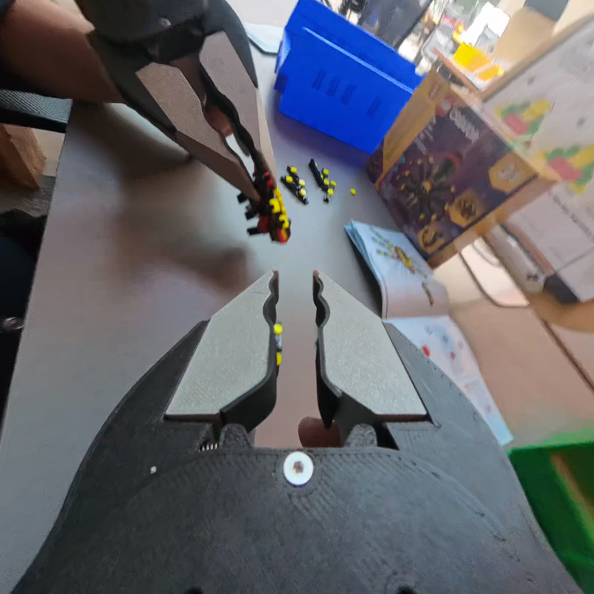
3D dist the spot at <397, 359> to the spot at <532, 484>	21.5 cm
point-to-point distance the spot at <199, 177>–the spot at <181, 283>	13.1 cm
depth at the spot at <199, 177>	25.8 cm
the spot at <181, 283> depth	19.4 cm
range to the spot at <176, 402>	6.6 cm
